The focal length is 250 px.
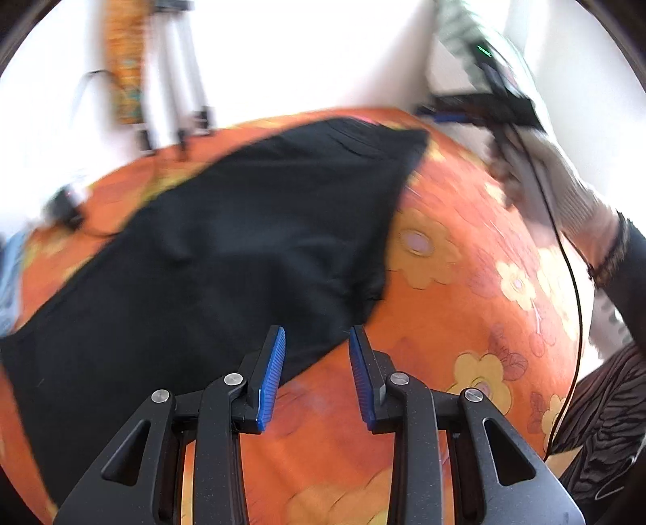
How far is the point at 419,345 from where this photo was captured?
0.564ft

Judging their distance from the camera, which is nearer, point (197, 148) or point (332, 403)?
point (332, 403)

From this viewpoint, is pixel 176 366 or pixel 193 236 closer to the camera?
pixel 176 366

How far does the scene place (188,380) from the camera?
14.6 cm

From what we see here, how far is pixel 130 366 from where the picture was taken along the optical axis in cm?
14.5

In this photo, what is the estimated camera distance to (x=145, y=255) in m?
0.195

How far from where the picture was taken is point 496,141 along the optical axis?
0.175m

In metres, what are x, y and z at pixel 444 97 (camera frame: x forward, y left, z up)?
(0.184, -0.127, 0.172)

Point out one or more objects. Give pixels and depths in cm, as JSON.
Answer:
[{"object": "black pants", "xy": [210, 250], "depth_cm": 21.0}]

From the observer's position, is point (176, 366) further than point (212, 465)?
Yes

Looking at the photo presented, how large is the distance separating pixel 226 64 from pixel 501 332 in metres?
0.526

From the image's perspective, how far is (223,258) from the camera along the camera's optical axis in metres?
0.208

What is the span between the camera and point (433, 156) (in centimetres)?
39.0

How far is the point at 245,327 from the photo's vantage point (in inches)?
6.88

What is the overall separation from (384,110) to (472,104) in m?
0.440

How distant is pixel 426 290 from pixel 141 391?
0.834 ft

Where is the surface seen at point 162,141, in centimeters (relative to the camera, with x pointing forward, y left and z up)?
(31.8, 26.6, 21.4)

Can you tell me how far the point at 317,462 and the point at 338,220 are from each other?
0.663ft
